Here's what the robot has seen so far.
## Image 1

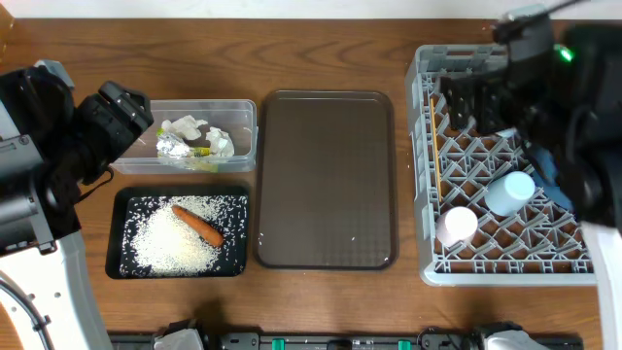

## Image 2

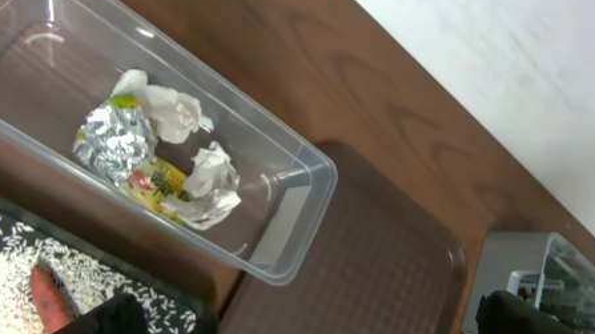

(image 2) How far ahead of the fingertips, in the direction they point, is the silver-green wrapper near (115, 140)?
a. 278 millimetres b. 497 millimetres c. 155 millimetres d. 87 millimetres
a
